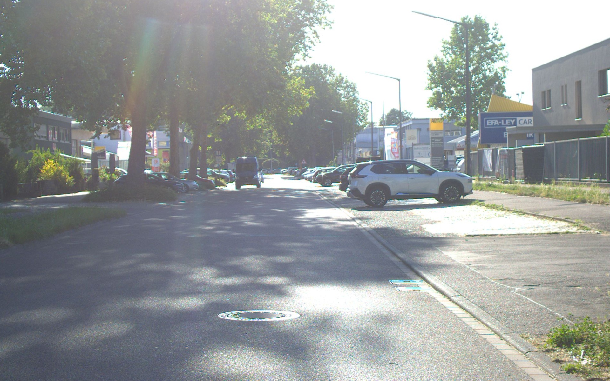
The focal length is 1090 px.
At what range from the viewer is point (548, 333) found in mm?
9997

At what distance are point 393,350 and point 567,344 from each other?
146 cm

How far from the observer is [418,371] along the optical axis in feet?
27.4

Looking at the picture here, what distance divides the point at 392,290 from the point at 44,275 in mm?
5955

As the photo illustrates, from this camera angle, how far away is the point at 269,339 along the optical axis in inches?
399

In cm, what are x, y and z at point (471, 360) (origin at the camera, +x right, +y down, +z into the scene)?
(138, 141, 891)

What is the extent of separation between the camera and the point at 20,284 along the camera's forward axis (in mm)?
15884

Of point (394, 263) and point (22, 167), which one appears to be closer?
point (394, 263)

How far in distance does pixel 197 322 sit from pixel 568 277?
592 centimetres

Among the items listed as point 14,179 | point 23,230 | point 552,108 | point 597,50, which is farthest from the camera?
point 552,108

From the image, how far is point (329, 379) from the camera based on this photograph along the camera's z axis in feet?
26.4

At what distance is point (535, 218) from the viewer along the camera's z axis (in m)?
27.2

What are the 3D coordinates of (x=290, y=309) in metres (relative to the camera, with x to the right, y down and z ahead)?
(-0.14, 1.36, 12.10)

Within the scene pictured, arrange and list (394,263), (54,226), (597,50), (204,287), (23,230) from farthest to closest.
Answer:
(597,50), (54,226), (23,230), (394,263), (204,287)

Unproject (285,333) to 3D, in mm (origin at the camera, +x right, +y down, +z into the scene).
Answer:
(-164, 1382, 10302)

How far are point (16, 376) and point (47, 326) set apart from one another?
2.71m

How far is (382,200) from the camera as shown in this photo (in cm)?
3955

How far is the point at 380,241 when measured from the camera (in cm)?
2293

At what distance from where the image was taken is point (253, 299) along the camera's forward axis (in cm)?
1313

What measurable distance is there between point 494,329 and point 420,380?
2832mm

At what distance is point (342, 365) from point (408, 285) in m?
6.25

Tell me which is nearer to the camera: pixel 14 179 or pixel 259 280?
pixel 259 280

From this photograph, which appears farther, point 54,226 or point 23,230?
point 54,226
